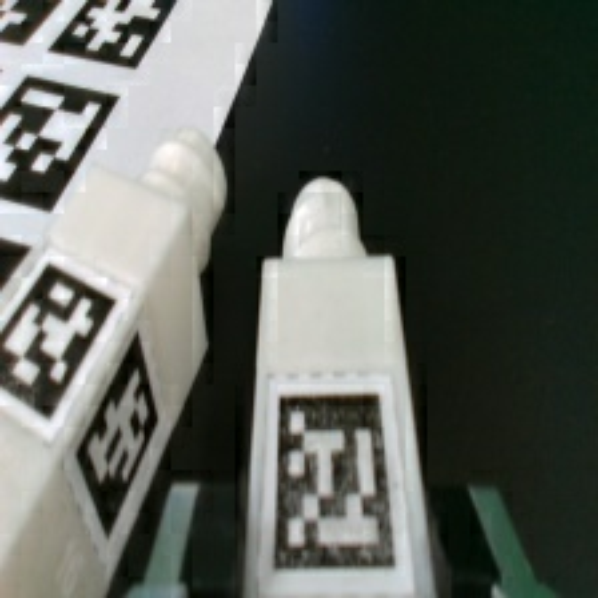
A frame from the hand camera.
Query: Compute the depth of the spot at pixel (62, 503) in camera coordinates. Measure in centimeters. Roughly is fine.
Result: 8
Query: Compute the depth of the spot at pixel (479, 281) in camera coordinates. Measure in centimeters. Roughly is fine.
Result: 14
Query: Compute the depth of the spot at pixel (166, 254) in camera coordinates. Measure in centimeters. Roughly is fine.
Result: 10
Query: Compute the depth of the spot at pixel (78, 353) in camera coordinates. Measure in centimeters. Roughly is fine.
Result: 9
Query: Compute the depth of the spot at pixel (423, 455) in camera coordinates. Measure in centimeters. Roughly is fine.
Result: 11
